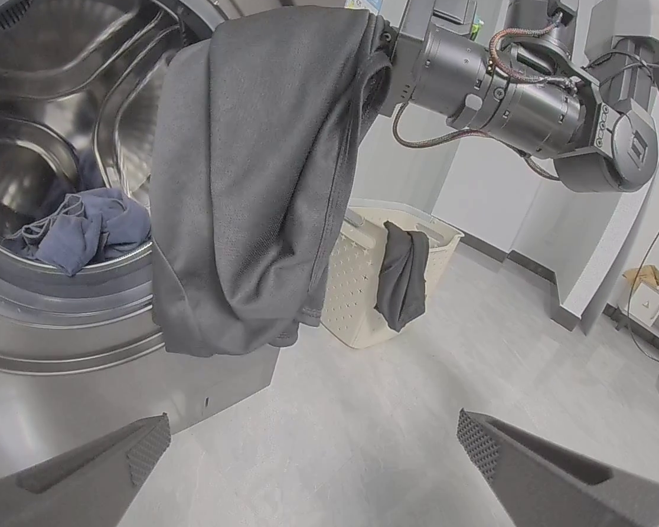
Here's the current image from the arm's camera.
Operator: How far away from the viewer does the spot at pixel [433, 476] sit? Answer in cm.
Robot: 44.2 centimetres
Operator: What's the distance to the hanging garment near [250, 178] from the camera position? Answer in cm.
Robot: 18.5 centimetres
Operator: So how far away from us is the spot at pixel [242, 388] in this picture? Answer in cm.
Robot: 48.3 centimetres
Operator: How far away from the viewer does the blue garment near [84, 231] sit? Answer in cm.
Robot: 30.9 centimetres
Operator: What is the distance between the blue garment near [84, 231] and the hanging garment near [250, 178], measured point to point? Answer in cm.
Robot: 28.0 centimetres
